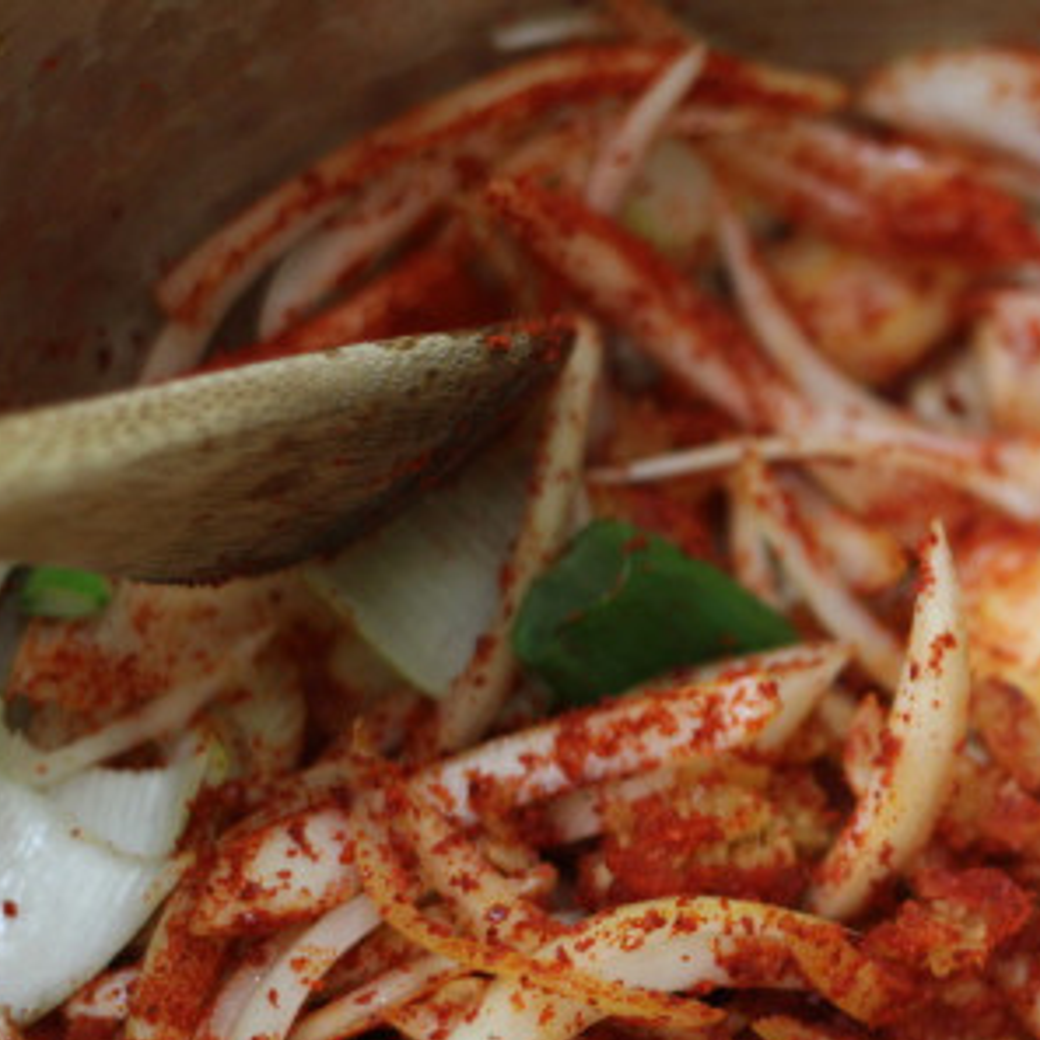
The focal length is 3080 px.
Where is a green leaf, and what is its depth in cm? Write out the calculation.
Position in the image: (635, 614)
Endpoints: (516, 621), (779, 614)
Size in pixels = √((779 − 516)² + (621 − 614)²) = 263 px
Real size ≈ 2.4 cm
Depth = focal length × real size ÷ size in pixels = 3080 × 2.4 ÷ 263 = 28.1 cm
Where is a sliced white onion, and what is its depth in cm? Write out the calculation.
Position in the image: (527, 779)
Endpoints: (197, 912), (842, 653)
Size in pixels = √((842 − 197)² + (912 − 653)²) = 695 px
Real size ≈ 6.2 cm
Depth = focal length × real size ÷ size in pixels = 3080 × 6.2 ÷ 695 = 27.5 cm
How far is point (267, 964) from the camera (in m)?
0.268
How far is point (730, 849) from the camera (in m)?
0.273
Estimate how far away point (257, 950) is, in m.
0.269
